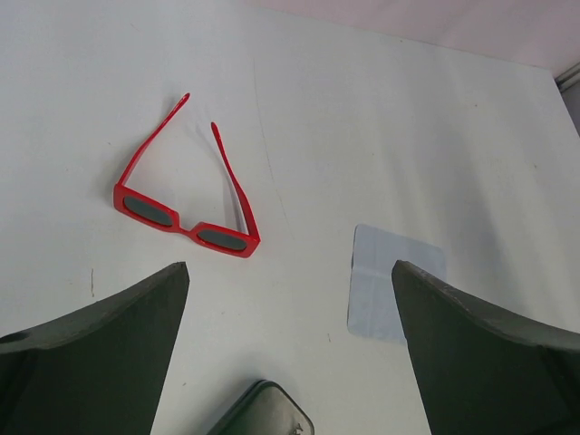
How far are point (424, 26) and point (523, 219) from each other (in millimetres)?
356

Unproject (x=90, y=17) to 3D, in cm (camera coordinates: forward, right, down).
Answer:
(39.8, -23.0, -23.0)

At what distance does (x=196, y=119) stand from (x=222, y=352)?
25.7 centimetres

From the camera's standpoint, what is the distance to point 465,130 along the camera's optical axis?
0.582 metres

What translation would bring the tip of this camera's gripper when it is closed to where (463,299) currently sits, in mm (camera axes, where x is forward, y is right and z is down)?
(-51, 50, 5)

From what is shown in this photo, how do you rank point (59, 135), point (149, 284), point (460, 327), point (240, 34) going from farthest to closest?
point (240, 34), point (59, 135), point (149, 284), point (460, 327)

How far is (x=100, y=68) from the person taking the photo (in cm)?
38.2

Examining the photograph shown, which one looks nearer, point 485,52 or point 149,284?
point 149,284

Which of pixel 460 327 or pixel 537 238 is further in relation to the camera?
pixel 537 238

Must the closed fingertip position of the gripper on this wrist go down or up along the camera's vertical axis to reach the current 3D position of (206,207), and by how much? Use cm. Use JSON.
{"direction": "up", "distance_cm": 3.1}

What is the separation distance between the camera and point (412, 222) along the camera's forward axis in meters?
0.473

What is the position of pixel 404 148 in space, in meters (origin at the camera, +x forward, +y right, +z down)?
(0.516, 0.163, -0.105)

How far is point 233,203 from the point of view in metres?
0.390

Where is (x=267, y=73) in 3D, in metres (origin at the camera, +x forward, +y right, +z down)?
(0.469, -0.034, -0.195)

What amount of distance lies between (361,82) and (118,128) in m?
0.346

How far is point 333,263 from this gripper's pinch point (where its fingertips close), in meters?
0.266

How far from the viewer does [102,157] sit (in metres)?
0.353

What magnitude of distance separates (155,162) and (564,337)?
0.372 meters

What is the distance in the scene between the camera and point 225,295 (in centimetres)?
35.3

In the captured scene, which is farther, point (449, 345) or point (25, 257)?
point (25, 257)

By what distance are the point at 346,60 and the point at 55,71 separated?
37.9 cm

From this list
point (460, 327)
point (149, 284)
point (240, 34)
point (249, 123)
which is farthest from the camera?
point (240, 34)

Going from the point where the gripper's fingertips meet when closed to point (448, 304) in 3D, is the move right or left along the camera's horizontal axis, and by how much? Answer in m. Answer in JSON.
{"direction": "right", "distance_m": 0.044}

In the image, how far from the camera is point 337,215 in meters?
0.434

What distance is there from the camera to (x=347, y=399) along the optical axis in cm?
36.2

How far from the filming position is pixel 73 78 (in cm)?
36.8

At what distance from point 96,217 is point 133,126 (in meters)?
0.107
